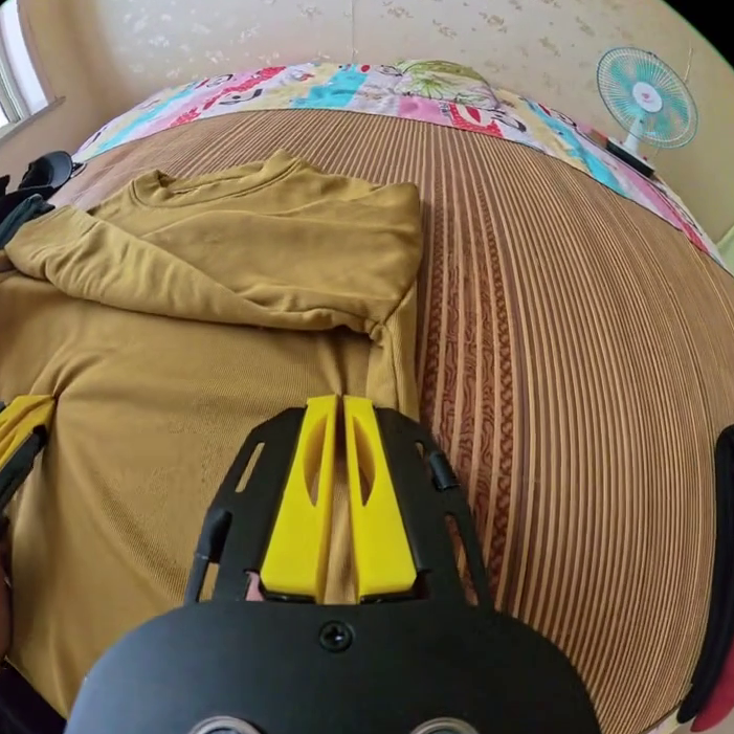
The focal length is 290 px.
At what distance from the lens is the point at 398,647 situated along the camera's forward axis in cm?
3.7

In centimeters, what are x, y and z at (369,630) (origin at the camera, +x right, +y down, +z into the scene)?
(0.2, 4.7, 3.9)

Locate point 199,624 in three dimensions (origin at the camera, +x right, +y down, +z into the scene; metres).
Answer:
(-0.031, 0.047, 0.035)

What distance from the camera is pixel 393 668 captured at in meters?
0.033

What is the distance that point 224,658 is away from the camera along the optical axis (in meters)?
0.030

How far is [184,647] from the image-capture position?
0.030 meters

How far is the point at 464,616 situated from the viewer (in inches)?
1.68

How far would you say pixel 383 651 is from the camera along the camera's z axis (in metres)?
0.036

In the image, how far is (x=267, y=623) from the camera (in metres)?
0.038

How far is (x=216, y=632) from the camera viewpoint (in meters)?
0.034

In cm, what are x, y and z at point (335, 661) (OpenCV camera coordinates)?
(-0.4, 5.0, 3.4)

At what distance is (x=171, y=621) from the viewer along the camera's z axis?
1.34 inches
